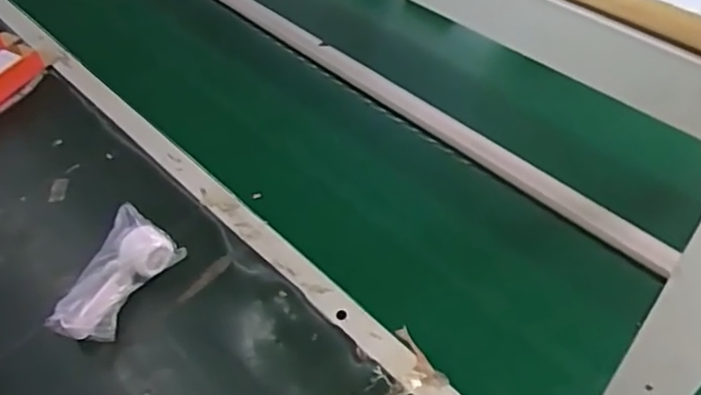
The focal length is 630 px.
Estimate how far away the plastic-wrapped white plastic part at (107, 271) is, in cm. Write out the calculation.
Edge pixels: (157, 226), (66, 337)
Physical size ≈ 19.0 cm
Size in pixels = √((157 - 66)² + (337 - 226)²) = 144 px
Distance = focal length × physical size / size in pixels = 630 × 19.0 / 144 = 83.1 cm
